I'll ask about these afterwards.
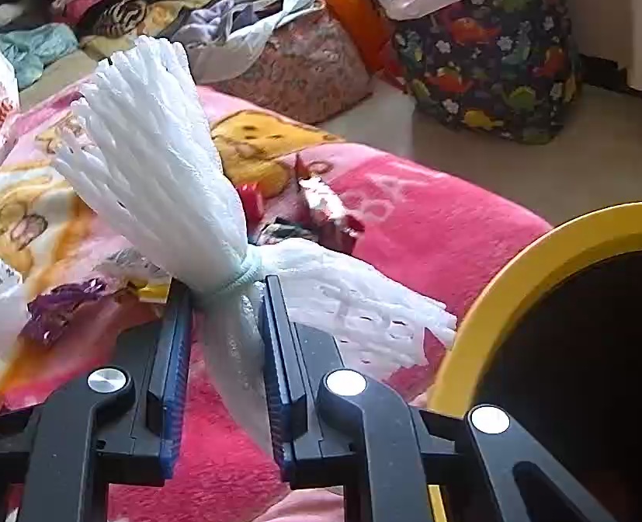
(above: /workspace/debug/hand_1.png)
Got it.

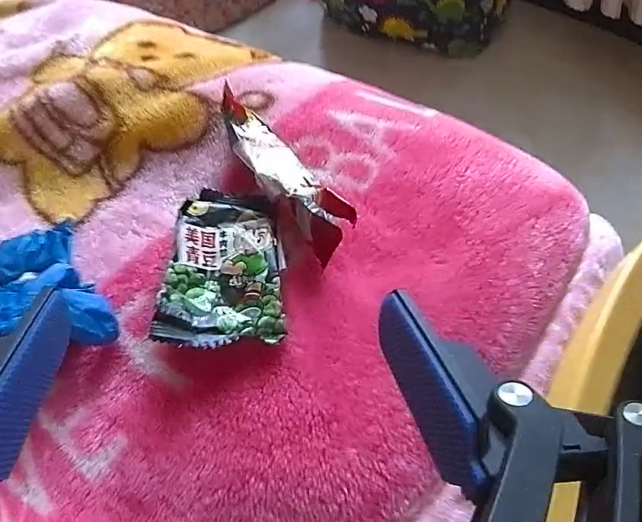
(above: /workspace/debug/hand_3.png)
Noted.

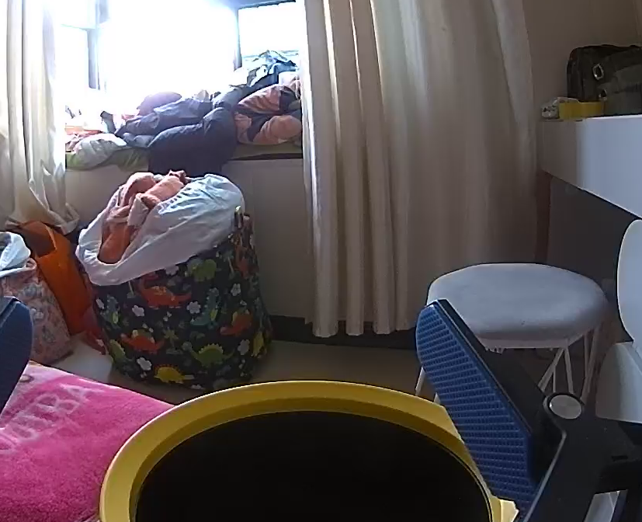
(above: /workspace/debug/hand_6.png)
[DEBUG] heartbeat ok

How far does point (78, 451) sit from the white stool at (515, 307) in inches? 27.0 in
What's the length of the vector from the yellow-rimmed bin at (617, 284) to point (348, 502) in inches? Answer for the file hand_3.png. 4.5 in
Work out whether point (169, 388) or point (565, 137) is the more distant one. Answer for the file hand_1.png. point (565, 137)
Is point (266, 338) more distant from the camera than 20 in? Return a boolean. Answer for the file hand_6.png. true
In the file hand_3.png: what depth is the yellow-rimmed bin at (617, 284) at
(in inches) 5.4 in
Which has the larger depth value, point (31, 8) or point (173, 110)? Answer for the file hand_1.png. point (31, 8)
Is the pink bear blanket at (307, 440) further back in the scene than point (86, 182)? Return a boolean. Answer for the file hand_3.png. false
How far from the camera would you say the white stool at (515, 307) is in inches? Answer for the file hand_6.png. 30.5 in
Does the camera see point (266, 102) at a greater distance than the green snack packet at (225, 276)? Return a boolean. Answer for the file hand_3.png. true
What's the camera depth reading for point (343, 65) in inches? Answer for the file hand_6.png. 49.4 in
